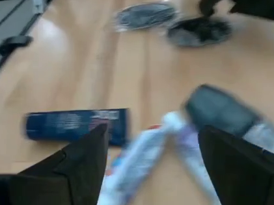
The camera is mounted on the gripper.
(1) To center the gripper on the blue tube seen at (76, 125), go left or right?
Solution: Left, as far as I can tell.
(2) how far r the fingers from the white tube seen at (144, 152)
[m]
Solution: I estimate 0.087 m.
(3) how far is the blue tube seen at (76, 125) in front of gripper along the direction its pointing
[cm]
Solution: 9.3 cm or so.
